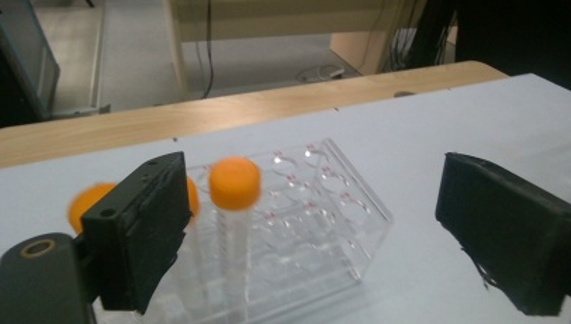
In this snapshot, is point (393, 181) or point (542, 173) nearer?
point (393, 181)

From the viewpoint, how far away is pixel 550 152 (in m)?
0.360

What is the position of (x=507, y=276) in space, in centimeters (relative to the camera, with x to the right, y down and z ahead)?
(5.3, 2.7, 7.3)

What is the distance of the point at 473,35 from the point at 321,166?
1.399 metres

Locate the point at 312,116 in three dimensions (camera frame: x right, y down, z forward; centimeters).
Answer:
(3.3, -5.6, 37.6)

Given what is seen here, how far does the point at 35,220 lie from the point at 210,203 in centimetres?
16.6

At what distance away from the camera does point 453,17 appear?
1.349 m

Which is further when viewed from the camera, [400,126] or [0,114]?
[0,114]

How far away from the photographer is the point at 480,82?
53.6cm

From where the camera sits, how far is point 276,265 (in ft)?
0.560

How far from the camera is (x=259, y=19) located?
1.420 m

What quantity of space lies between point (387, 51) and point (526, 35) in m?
0.773

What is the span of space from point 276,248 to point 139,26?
9.098 feet

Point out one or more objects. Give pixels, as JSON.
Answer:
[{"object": "clear rack", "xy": [335, 206]}]

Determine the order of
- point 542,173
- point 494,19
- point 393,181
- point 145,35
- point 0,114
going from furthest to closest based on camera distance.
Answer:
point 145,35, point 494,19, point 0,114, point 542,173, point 393,181

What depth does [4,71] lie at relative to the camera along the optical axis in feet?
3.339

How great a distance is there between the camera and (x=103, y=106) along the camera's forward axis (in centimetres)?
154.0

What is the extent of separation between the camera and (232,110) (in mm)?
407
